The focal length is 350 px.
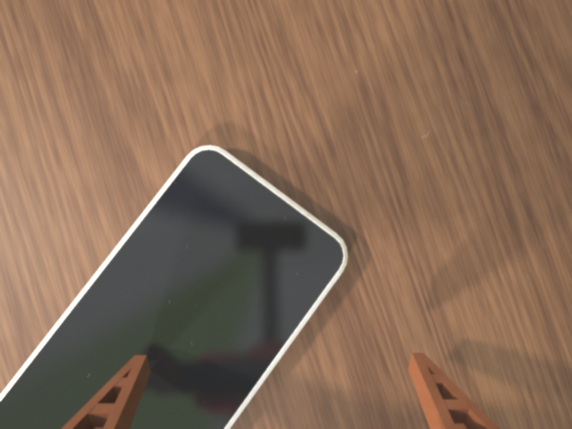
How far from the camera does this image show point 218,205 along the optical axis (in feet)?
0.439

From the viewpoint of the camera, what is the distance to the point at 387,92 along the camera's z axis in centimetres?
14.8

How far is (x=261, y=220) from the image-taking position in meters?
0.134

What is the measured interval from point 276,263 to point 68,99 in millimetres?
107

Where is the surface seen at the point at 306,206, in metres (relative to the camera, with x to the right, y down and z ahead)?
(0.008, -0.003, 0.143)

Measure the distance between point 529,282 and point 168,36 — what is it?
0.596 ft

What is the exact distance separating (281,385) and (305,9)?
0.156 m

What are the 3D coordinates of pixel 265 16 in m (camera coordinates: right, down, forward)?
(-0.008, -0.084, 0.148)

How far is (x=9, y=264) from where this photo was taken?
13.7 cm

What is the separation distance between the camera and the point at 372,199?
14.5 centimetres

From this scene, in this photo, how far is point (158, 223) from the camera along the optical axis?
0.132m

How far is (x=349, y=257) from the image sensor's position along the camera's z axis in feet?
0.469

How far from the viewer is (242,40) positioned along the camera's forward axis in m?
0.146

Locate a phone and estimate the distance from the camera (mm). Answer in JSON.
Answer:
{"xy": [187, 303], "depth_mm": 131}

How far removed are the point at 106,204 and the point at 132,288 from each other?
3.6 centimetres
